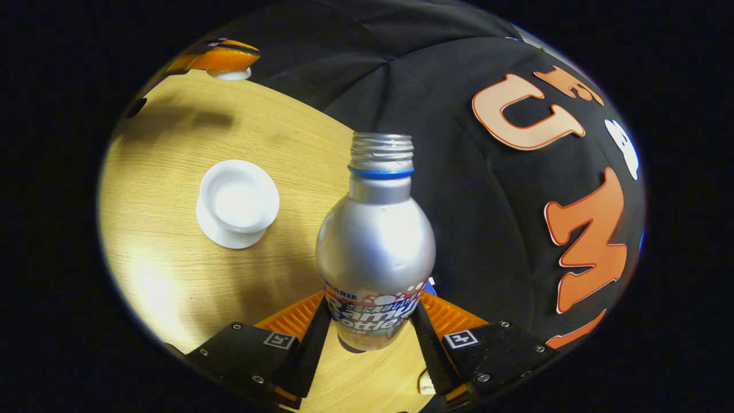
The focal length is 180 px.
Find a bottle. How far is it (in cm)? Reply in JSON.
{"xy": [375, 242], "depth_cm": 7.3}
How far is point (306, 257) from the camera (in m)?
0.215
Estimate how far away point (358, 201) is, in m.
0.079
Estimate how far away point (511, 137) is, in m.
0.270
